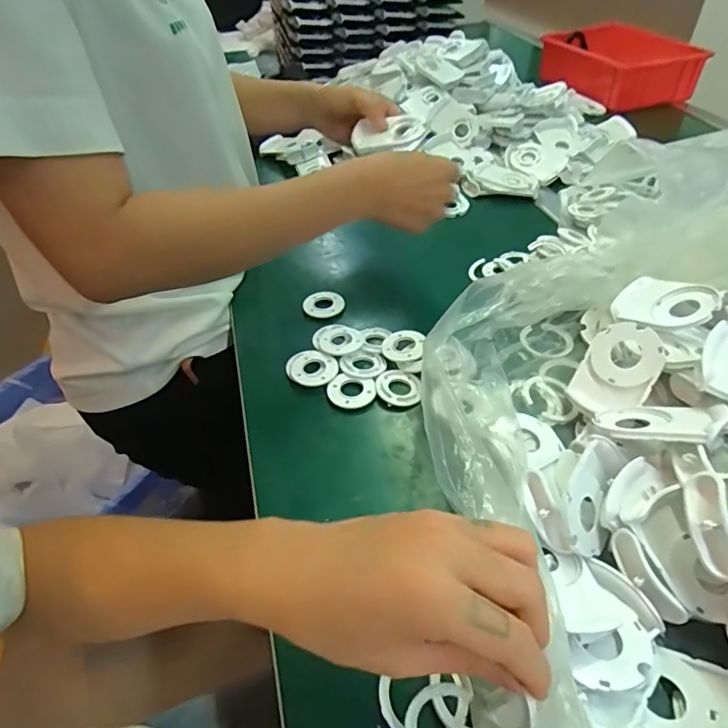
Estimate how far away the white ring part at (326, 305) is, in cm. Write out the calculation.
Edges: (302, 308), (345, 302)
Physical size ≈ 4.8 cm
Size in the image = √((345 − 302)² + (308 − 302)²) = 43 px
Focal length ≈ 510 px
Depth = focal length × physical size ÷ size in the image = 510 × 4.8 ÷ 43 = 56.9 cm
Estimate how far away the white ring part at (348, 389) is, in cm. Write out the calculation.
Edges: (326, 392), (376, 392)
Physical size ≈ 4.6 cm
Size in the image = 376 − 326 = 50 px
Depth = focal length × physical size ÷ size in the image = 510 × 4.6 ÷ 50 = 46.9 cm
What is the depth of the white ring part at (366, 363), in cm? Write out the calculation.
Edges: (339, 360), (387, 366)
Physical size ≈ 4.6 cm
Size in the image = √((387 − 339)² + (366 − 360)²) = 48 px
Depth = focal length × physical size ÷ size in the image = 510 × 4.6 ÷ 48 = 48.9 cm
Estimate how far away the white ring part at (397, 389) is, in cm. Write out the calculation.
Edges: (375, 389), (419, 389)
Physical size ≈ 4.0 cm
Size in the image = 419 − 375 = 44 px
Depth = focal length × physical size ÷ size in the image = 510 × 4.0 ÷ 44 = 46.4 cm
